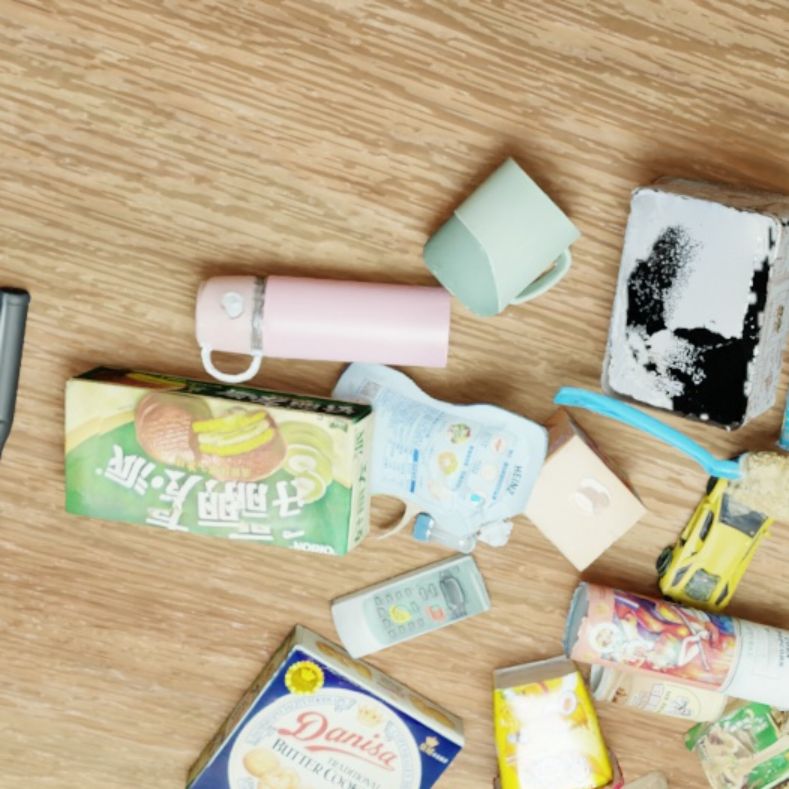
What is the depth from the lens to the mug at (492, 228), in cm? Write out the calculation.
Edge pixels: (451, 296), (552, 200)
Physical span parallel to the image plane ≈ 11.2 cm
Span in pixels = √((552 - 451)² + (296 - 200)²) = 139 px
Focal length ≈ 1380 px
Distance from the camera = focal length × physical span / span in pixels = 1380 × 11.2 / 139 = 111.2 cm
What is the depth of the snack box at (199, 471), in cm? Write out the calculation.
Edge pixels: (64, 434), (370, 483)
Physical span parallel to the image plane ≈ 24.9 cm
Span in pixels = √((370 - 64)² + (483 - 434)²) = 310 px
Distance from the camera = focal length × physical span / span in pixels = 1380 × 24.9 / 310 = 110.8 cm
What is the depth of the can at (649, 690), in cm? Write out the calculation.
Edge pixels: (587, 678), (722, 711)
Physical span parallel to the image plane ≈ 12.6 cm
Span in pixels = √((722 - 587)² + (711 - 678)²) = 139 px
Distance from the camera = focal length × physical span / span in pixels = 1380 × 12.6 / 139 = 125.1 cm
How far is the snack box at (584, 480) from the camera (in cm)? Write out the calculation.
Edge pixels: (548, 420), (638, 522)
Physical span parallel to the image plane ≈ 11.4 cm
Span in pixels = √((638 - 548)² + (522 - 420)²) = 136 px
Distance from the camera = focal length × physical span / span in pixels = 1380 × 11.4 / 136 = 115.7 cm
